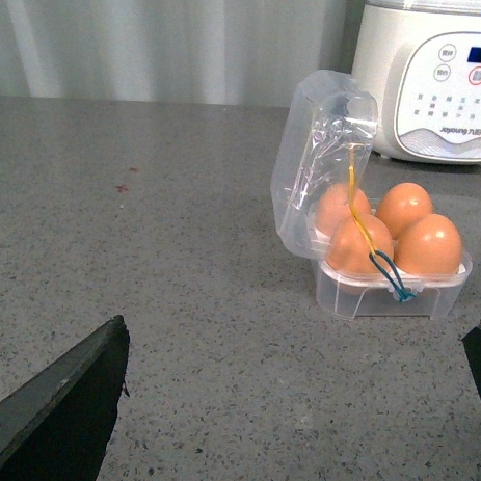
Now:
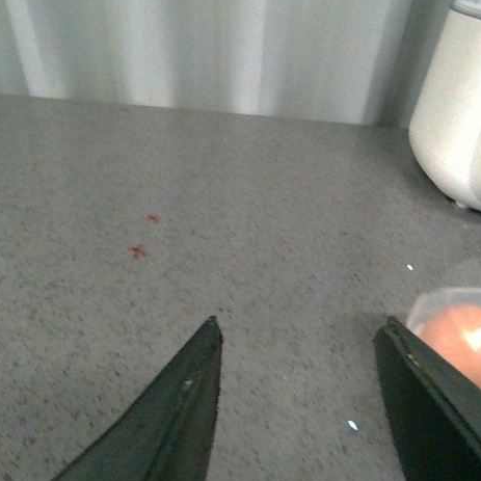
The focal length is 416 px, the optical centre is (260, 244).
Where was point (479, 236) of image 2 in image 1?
[395, 175]
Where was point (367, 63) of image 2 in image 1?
[313, 54]
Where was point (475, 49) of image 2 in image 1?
[378, 28]
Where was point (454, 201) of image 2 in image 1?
[379, 154]
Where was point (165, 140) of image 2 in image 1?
[146, 123]
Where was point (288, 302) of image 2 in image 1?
[232, 213]
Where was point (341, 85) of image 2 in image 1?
[293, 74]
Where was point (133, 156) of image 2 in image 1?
[118, 133]
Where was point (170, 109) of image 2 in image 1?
[151, 103]
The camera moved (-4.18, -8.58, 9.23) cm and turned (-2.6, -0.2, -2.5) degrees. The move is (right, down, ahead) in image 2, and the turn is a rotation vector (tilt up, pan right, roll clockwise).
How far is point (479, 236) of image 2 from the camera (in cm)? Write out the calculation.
In image 1: (395, 175)
Lens distortion: small
Without the rotation = (395, 175) rotated by (2.6, 0.2, 2.5) degrees = (401, 161)
Parallax in x = 401 − 479 = -78 px
Pixels from centre = 401 − 260 = 141 px
Depth = (focal length × move right − pixels from centre × move ahead) ÷ parallax = (416 × (-4.18) − 141 × 9.23) ÷ (-78) = (-1738.88 − 1301.43) ÷ (-78) = -3040.31 ÷ (-78) = 39.0 cm
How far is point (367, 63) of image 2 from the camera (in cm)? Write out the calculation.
In image 1: (313, 54)
Lens distortion: small
Without the rotation = (313, 54) rotated by (2.6, 0.2, 2.5) degrees = (325, 33)
Parallax in x = 325 − 367 = -42 px
Pixels from centre = 325 − 260 = 65 px
Depth = (focal length × move right − pixels from centre × move ahead) ÷ parallax = (416 × (-4.18) − 65 × 9.23) ÷ (-42) = (-1738.88 − 599.95) ÷ (-42) = -2338.83 ÷ (-42) = 55.7 cm
